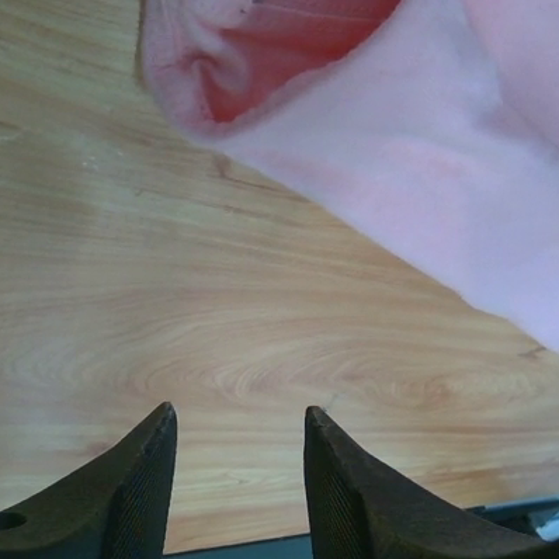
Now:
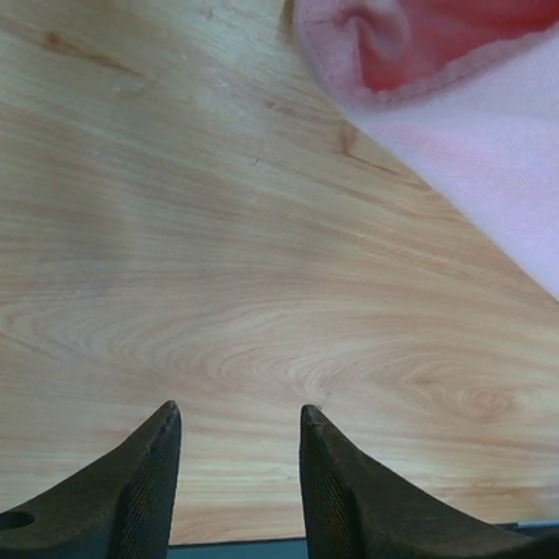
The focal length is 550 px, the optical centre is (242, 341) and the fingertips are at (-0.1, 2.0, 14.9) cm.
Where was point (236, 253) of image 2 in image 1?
[138, 275]
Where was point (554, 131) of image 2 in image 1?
[395, 145]
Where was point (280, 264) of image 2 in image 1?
[183, 281]
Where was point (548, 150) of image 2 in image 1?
[399, 163]
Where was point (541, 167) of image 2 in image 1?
[398, 177]
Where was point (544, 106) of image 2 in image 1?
[371, 123]
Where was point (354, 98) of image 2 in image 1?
[198, 130]
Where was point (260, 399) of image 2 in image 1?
[192, 408]
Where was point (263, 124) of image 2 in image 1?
[139, 158]
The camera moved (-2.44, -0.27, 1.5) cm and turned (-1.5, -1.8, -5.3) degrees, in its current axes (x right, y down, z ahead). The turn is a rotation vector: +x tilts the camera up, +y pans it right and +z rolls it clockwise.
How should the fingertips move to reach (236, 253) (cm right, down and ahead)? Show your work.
Same point in image 1: (138, 275)
Lens distortion: small
With the camera's turn undone = (138, 275) rotated by (1.5, 1.8, 5.3) degrees = (163, 252)
Disparity in x = 163 - 236 = -73 px
Pixels from centre = 163 - 242 = -79 px
Depth = (focal length × move right - pixels from centre × move ahead) / disparity = (550 × (-2.44) - (-79) × 1.5) / (-73) = (-1342 - (-118.5)) / (-73) = -1223.5 / (-73) = 16.8 cm
Right of the camera = (x - centre x) × depth / focal length = (236 - 242) × 16.8 / 550 = -0.2 cm
Down from the camera = (y - centre y) × depth / focal length = (253 - 341) × 16.8 / 550 = -2.7 cm
From the fingertips = (right, down, depth) - fingertips = (-0.2, -2.7, 16.8) - (-0.1, 2.0, 14.9) = (-0.1, -4.7, 1.9) cm
Would the fingertips close on that exact spot? no
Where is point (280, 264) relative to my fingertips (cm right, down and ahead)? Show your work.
Same point in image 1: (183, 281)
Lens distortion: small
With the camera's turn undone = (183, 281) rotated by (1.5, 1.8, 5.3) degrees = (207, 262)
Disparity in x = 207 - 280 = -73 px
Pixels from centre = 207 - 242 = -35 px
Depth = (focal length × move right - pixels from centre × move ahead) / disparity = (550 × (-2.44) - (-35) × 1.5) / (-73) = (-1342 - (-52.5)) / (-73) = -1289.5 / (-73) = 17.7 cm
Right of the camera = (x - centre x) × depth / focal length = (280 - 242) × 17.7 / 550 = 1.2 cm
Down from the camera = (y - centre y) × depth / focal length = (264 - 341) × 17.7 / 550 = -2.5 cm
From the fingertips = (right, down, depth) - fingertips = (1.2, -2.5, 17.7) - (-0.1, 2.0, 14.9) = (1.3, -4.5, 2.8) cm
Would the fingertips close on that exact spot? no
